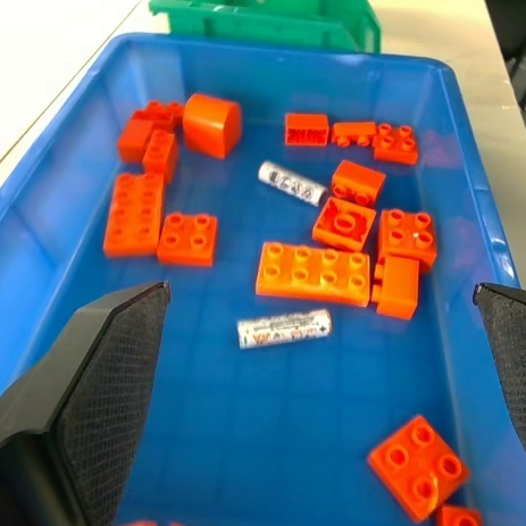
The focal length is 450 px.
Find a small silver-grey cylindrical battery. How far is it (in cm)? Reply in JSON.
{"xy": [273, 175], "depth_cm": 28.3}
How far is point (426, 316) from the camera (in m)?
0.233
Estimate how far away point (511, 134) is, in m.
0.348
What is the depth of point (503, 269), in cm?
18.3
